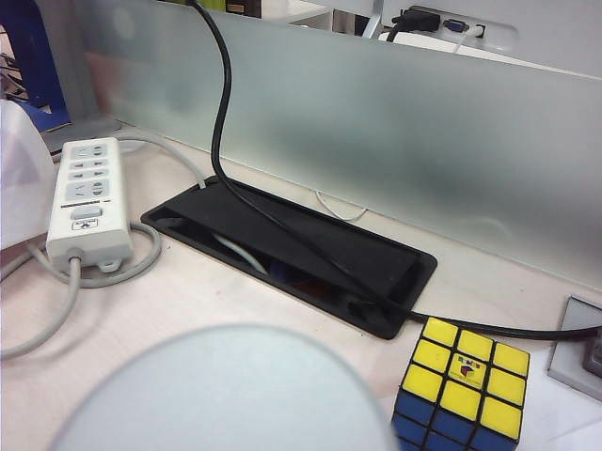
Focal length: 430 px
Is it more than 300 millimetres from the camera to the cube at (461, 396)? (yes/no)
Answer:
no
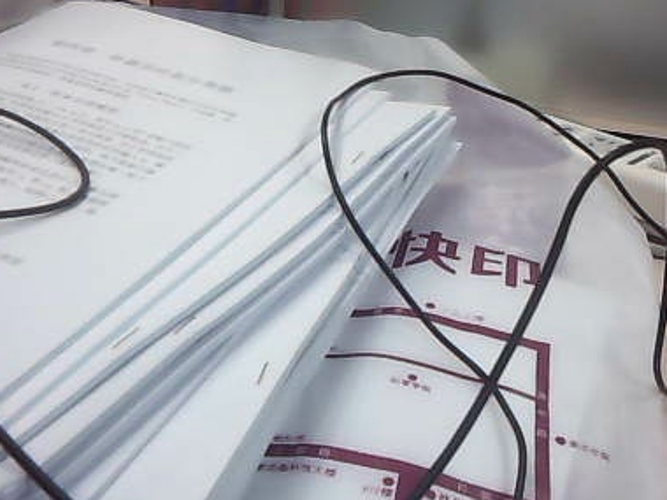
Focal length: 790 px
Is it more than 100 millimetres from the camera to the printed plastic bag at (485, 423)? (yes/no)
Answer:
yes
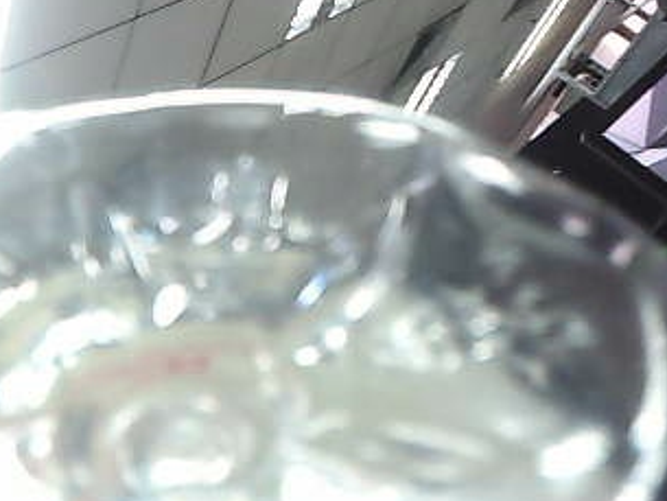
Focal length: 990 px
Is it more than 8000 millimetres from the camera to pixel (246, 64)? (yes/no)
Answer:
no
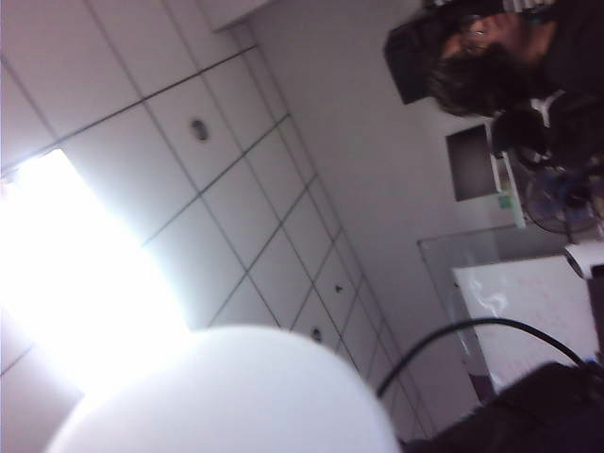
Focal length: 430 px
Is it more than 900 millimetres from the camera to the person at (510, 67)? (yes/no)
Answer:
yes
